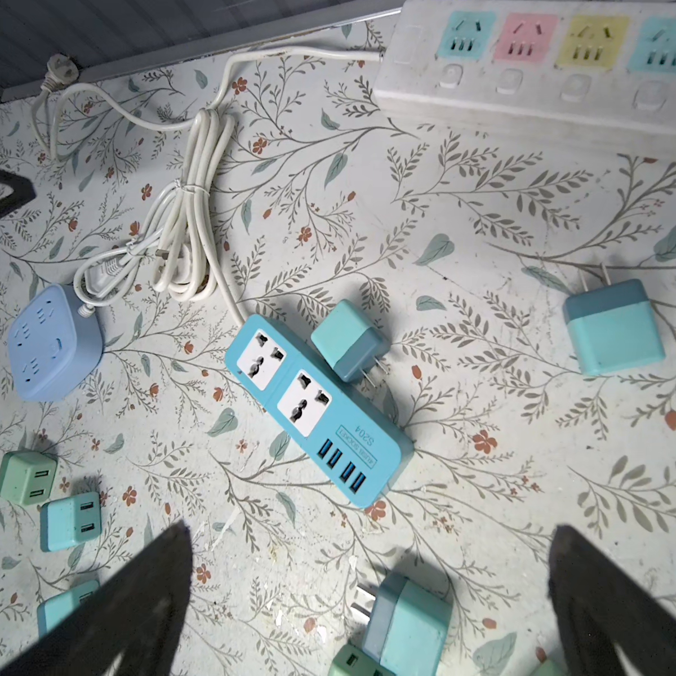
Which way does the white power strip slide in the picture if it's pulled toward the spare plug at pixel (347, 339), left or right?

left

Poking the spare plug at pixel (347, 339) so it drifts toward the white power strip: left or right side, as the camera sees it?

left

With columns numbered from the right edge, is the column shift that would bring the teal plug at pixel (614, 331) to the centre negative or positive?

positive

